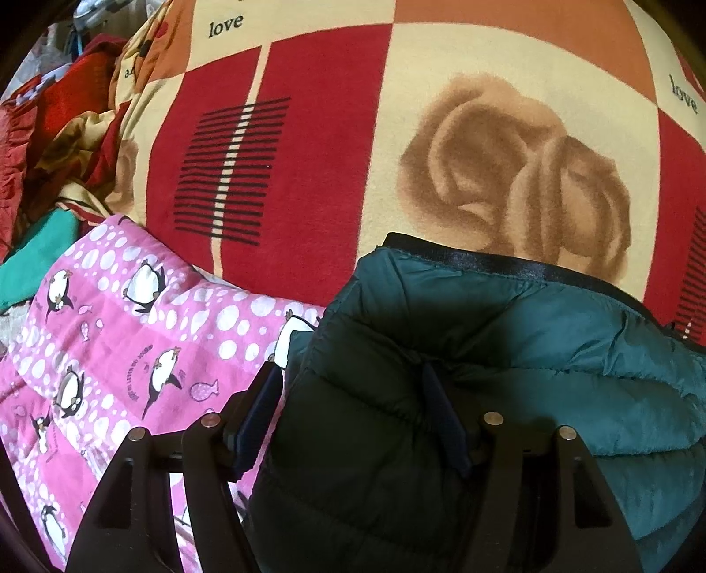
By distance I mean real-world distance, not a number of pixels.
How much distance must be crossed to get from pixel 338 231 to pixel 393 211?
4.3 centimetres

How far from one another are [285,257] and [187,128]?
0.199m

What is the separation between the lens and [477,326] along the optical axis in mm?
125

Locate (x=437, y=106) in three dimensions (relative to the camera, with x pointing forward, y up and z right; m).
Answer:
(0.152, 0.134, 0.059)

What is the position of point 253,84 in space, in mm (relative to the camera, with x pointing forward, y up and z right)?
(193, 208, -99)

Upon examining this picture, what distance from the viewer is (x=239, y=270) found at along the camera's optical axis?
0.230 meters

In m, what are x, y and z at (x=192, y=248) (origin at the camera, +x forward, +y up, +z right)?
(0.239, 0.048, -0.164)

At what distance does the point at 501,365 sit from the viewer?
12.2cm

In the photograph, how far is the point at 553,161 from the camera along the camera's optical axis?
0.136 metres

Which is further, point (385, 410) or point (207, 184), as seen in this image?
point (207, 184)

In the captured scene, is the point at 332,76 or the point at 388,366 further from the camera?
the point at 332,76

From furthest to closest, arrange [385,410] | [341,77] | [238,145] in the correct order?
[238,145]
[341,77]
[385,410]

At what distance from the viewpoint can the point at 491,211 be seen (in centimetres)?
16.2

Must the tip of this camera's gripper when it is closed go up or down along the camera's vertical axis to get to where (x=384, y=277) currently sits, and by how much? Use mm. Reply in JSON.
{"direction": "up", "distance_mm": 44}

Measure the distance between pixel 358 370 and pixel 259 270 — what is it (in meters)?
0.143

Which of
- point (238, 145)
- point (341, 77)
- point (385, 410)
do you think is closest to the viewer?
point (385, 410)

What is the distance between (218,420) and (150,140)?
351 mm

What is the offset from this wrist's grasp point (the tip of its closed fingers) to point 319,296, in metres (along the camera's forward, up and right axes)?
(0.082, 0.034, -0.026)

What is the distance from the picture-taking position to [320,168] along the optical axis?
191 millimetres

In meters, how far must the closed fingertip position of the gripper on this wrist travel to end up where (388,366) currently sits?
0.018

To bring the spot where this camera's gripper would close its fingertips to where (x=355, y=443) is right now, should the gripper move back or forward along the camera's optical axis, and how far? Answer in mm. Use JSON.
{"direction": "back", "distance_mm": 29}

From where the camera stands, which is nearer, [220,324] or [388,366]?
[388,366]

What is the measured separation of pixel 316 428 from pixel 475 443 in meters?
0.067

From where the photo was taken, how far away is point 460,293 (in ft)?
0.413

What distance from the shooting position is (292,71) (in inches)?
7.05

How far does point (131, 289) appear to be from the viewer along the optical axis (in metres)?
0.201

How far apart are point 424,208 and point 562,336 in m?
0.121
